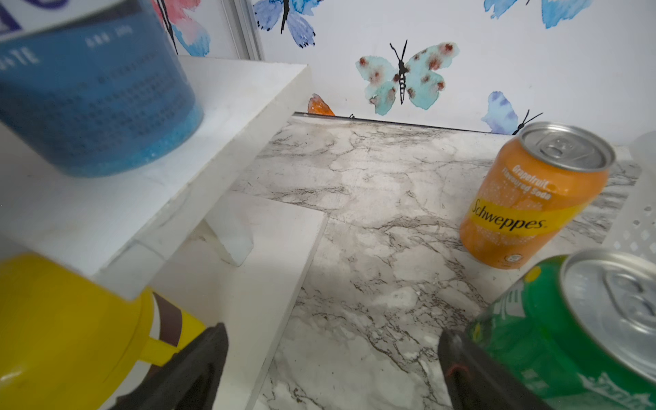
Find the offset of the orange can at (547, 175) from the fingertip point, expressed in the gripper frame. Report lengths in inches.
5.6 in to the right; 1.5 in up; 3.2 in forward

Estimate the gripper-frame move that brings the fingertips to the bright green can at (568, 329). Report lengths in inches.
3.9 in to the right; 0.1 in up; 0.1 in forward

